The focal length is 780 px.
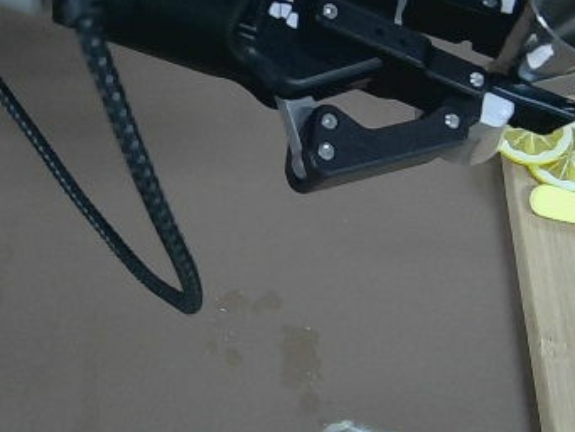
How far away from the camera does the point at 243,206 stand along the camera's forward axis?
1.768 ft

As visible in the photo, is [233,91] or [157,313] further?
[233,91]

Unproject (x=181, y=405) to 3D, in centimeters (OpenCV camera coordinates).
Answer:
(-6.5, 11.7, 48.8)

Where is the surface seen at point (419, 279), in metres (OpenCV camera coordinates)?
(0.089, 0.042, 0.526)

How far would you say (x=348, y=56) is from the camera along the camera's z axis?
0.848ft

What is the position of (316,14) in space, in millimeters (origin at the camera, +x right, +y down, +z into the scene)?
(9, -66, 251)

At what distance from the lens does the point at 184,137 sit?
0.556 meters

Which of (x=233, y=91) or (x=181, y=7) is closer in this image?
(x=181, y=7)

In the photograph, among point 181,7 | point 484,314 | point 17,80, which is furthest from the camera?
point 17,80

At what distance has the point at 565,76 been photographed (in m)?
0.266

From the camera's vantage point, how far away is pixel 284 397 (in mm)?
493

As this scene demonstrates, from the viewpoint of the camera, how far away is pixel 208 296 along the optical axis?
51.4 centimetres

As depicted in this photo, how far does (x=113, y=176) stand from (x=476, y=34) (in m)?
0.320

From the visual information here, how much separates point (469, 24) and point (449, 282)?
0.272 meters

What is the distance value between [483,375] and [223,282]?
0.178 m

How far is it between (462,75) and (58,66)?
383mm

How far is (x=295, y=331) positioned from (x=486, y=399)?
0.128 m

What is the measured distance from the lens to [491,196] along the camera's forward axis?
55.1cm

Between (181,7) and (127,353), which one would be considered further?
(127,353)

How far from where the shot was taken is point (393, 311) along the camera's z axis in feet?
1.697

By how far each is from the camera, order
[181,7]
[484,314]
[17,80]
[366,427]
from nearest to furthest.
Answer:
[181,7]
[366,427]
[484,314]
[17,80]

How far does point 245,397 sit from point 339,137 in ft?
0.915

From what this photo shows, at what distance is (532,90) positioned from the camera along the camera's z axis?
0.282m
